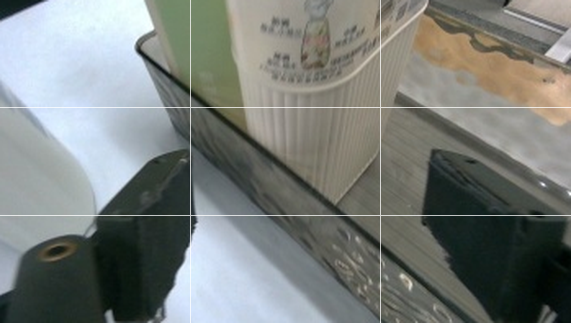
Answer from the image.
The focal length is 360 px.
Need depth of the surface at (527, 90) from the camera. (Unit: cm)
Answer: approximately 21.1 cm
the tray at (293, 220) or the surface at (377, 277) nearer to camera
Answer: the surface at (377, 277)
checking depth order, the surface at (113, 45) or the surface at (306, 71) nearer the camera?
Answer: the surface at (306, 71)
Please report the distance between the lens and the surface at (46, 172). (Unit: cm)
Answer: approximately 18.6 cm
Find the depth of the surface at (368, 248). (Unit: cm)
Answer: approximately 14.3 cm
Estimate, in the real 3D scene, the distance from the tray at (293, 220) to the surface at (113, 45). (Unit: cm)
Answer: approximately 26.1 cm
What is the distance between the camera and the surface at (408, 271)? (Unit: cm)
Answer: approximately 13.1 cm
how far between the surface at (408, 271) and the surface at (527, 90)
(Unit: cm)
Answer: approximately 15.1 cm
